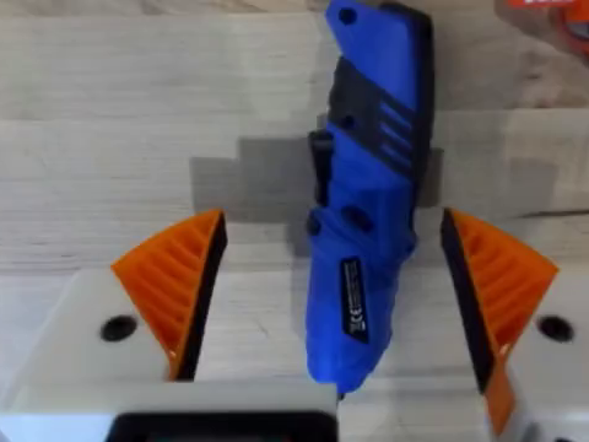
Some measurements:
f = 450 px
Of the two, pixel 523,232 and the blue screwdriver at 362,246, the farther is pixel 523,232.
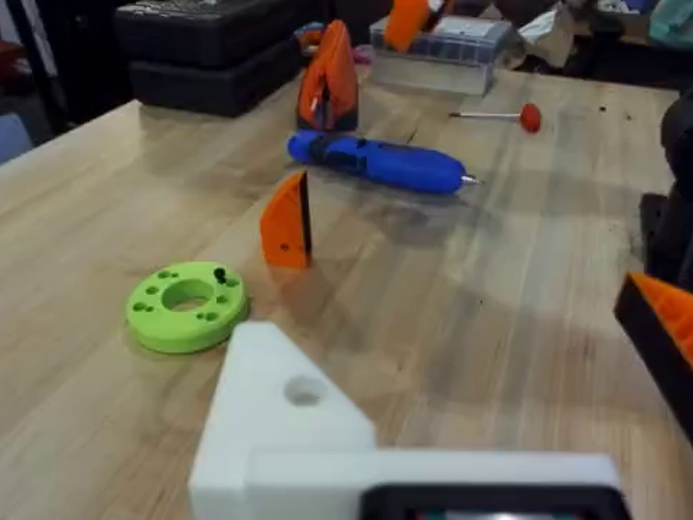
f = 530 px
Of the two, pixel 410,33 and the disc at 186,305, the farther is the disc at 186,305.
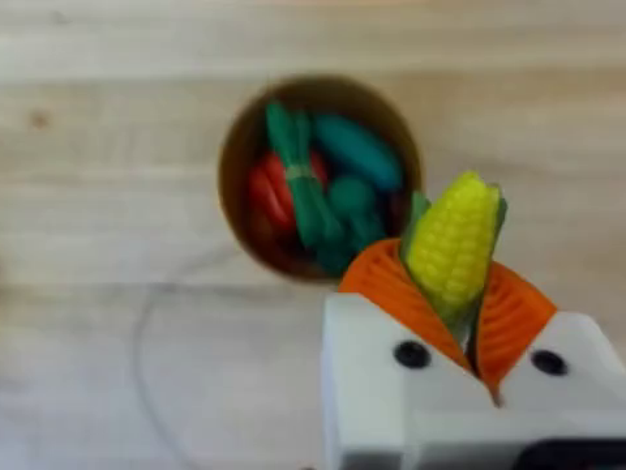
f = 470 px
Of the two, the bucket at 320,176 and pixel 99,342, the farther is pixel 99,342.
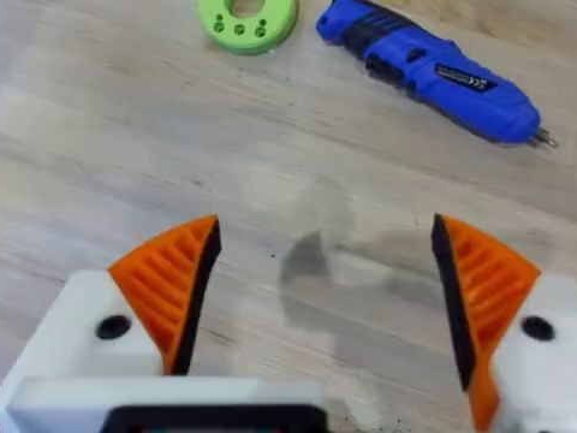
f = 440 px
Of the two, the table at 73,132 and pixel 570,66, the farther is the table at 73,132.
